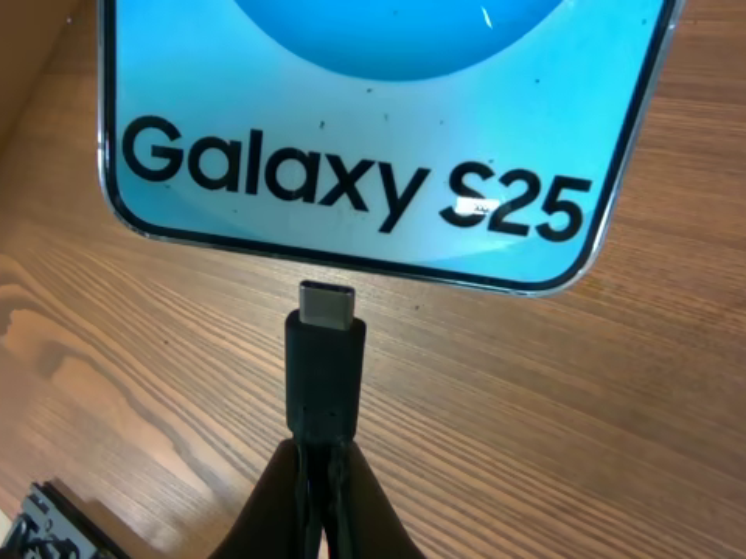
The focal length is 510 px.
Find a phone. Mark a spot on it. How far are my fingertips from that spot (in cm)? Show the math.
Where the fingertips would meet: at (318, 463), depth ≈ 9.5 cm
Phone: at (389, 137), depth ≈ 6.5 cm
Ahead = object depth - fingertip depth = 6.5 - 9.5 = -3.0 cm
Right of the fingertips ≈ 0.9 cm
Down from the fingertips ≈ -5.3 cm
Total distance = sqrt(ahead^2 + right^2 + down^2) = sqrt((-3.0)^2 + 0.9^2 + (-5.3)^2) = 6.2 cm
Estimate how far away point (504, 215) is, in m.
0.07
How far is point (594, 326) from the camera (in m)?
0.34
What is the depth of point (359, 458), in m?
0.08
